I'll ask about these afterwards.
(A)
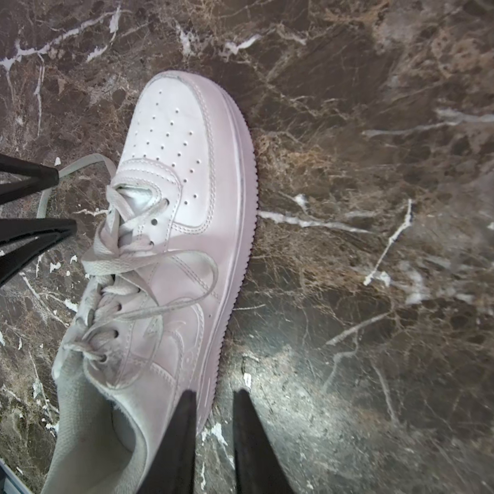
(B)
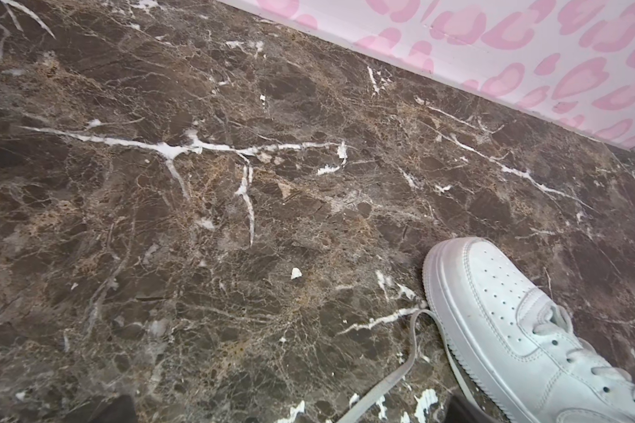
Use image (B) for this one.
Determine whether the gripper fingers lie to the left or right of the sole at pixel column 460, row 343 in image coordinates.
left

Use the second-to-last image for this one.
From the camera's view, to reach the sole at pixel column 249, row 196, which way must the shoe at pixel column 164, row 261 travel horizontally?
right

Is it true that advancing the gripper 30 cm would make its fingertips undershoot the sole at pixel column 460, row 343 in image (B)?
no

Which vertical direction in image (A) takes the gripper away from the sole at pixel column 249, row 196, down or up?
down

